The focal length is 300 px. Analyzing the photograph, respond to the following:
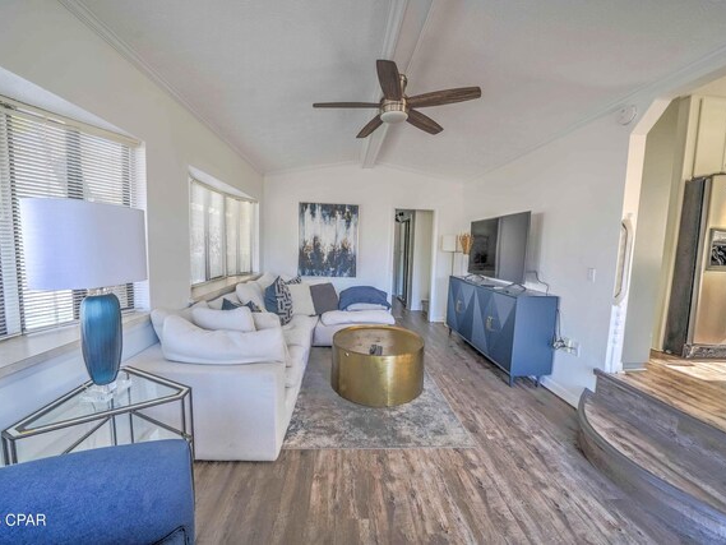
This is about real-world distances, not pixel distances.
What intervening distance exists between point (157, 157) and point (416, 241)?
495 centimetres

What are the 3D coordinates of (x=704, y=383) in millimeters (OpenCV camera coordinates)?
(2540, 823, 2247)

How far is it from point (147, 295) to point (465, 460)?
244 cm

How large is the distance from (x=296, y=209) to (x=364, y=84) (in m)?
2.99

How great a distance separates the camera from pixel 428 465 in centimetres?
189

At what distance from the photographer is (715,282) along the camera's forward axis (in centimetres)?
273

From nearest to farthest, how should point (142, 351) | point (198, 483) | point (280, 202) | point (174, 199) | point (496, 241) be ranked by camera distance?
point (198, 483) < point (142, 351) < point (174, 199) < point (496, 241) < point (280, 202)

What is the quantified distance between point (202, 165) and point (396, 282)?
5.50 metres

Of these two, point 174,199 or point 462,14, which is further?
point 174,199

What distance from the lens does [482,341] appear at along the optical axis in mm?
3487

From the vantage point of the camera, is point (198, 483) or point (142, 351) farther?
point (142, 351)

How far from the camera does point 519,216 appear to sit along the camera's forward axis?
3245 millimetres

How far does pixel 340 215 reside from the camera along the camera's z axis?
210 inches

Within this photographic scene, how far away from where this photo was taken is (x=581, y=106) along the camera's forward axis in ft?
8.15

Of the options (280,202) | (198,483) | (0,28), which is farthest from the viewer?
(280,202)

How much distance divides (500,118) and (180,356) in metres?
3.36

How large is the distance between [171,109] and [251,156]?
1.82m

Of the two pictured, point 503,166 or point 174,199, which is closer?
point 174,199

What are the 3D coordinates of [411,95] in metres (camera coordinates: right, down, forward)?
(0.44, -1.63, 2.77)

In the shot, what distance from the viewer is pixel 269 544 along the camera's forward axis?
137 centimetres

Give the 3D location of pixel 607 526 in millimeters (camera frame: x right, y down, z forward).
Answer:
(1223, 1268, 1510)

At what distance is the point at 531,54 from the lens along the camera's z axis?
1.96 metres

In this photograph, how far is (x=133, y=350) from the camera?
1.96 meters
